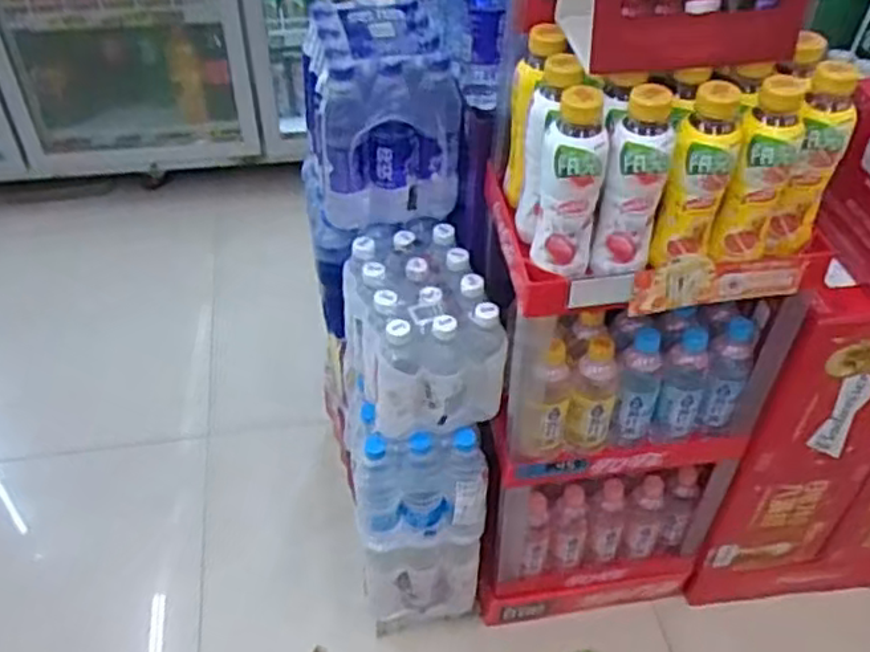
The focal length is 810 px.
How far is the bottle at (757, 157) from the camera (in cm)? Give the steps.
Endpoints: (789, 75), (734, 262)
True size ≈ 20.4 cm
Size in pixels = √((789 - 734)² + (262 - 75)²) = 195 px
Distance from the camera = focal length · true size / size in pixels = 810 · 20.4 / 195 = 84.7 cm
